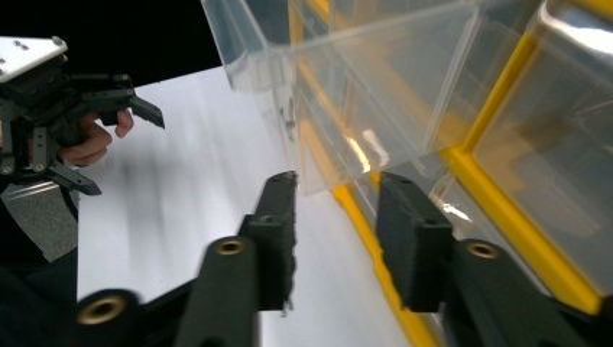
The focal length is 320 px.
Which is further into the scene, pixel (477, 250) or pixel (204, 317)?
Pixel (477, 250) is deeper.
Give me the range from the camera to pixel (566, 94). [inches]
I'd say 4.2 inches.
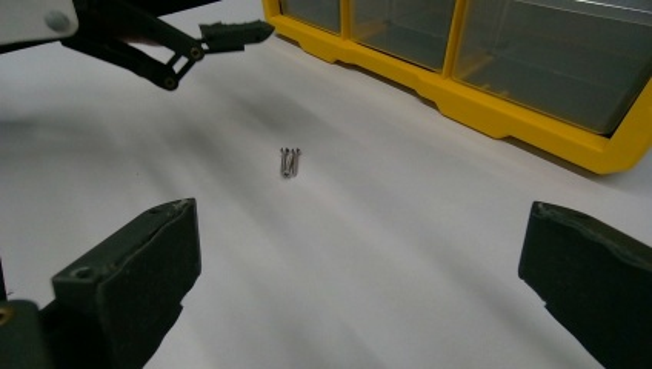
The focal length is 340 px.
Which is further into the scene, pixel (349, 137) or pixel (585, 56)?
Pixel (349, 137) is deeper.
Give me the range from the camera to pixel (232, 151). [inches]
I'd say 10.4 inches.
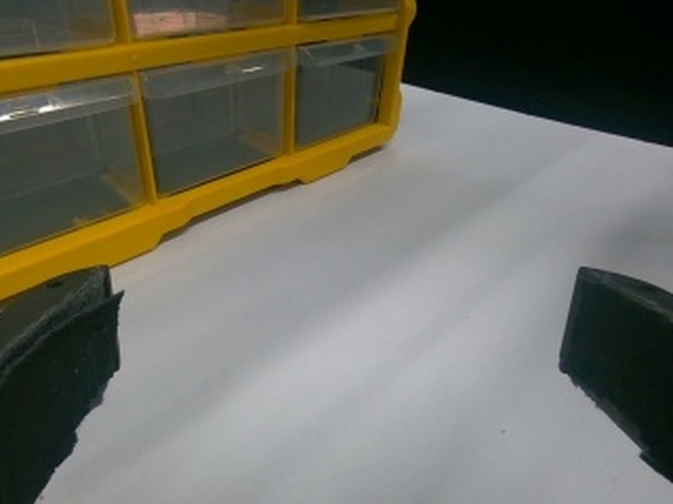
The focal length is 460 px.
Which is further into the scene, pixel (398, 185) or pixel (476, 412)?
Pixel (398, 185) is deeper.
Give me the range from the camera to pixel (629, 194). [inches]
I'd say 16.1 inches.
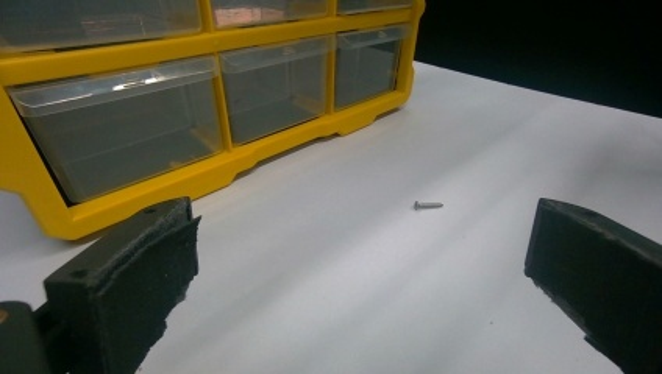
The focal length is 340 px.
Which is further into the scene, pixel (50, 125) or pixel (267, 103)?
Pixel (267, 103) is deeper.
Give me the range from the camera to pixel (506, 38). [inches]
I'd say 20.6 inches.
